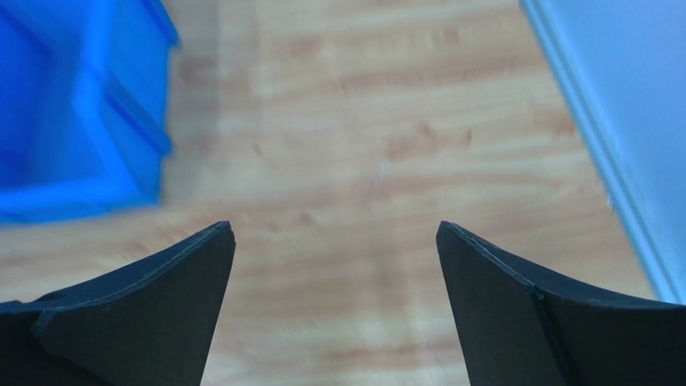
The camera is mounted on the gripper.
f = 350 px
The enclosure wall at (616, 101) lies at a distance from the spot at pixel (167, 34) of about 433 mm.
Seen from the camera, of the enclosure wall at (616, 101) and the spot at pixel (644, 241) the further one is the enclosure wall at (616, 101).
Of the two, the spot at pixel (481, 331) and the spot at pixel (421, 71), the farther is the spot at pixel (421, 71).
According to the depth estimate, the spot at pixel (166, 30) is 340 mm from the camera.
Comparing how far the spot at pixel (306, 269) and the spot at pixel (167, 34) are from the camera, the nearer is the spot at pixel (306, 269).
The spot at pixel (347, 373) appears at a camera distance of 249 mm.
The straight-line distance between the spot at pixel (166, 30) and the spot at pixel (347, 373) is 349 mm.
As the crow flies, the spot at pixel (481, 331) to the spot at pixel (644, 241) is 258 mm.
